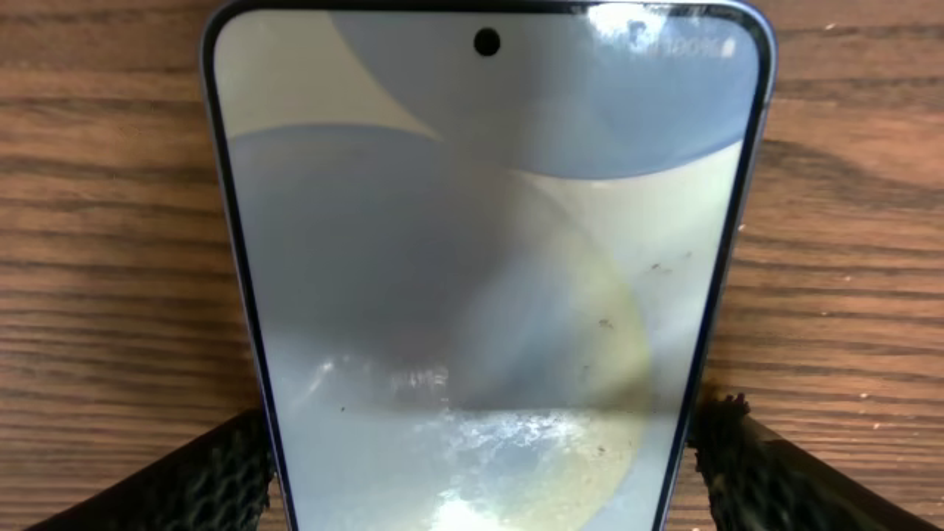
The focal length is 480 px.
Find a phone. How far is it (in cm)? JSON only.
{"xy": [487, 152], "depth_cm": 6.6}
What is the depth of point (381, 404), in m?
0.083
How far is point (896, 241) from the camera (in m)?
0.082
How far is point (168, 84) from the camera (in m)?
0.071
